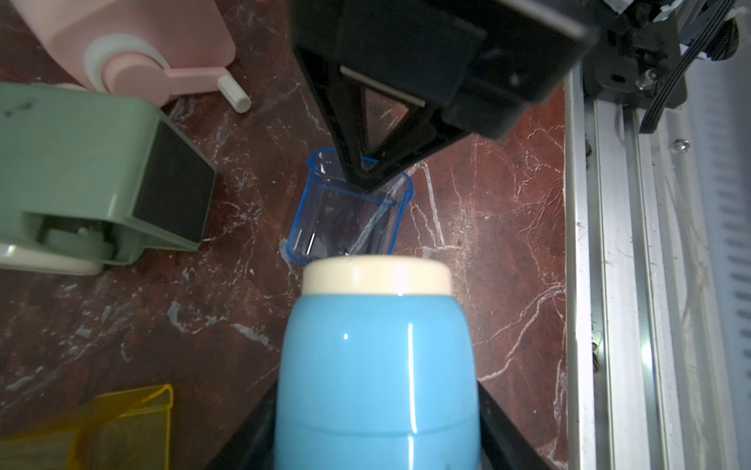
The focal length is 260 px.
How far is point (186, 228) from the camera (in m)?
0.13
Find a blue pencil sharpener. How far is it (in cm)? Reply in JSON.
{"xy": [378, 366], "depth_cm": 5.7}
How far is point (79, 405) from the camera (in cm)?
12.6
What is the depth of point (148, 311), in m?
0.14
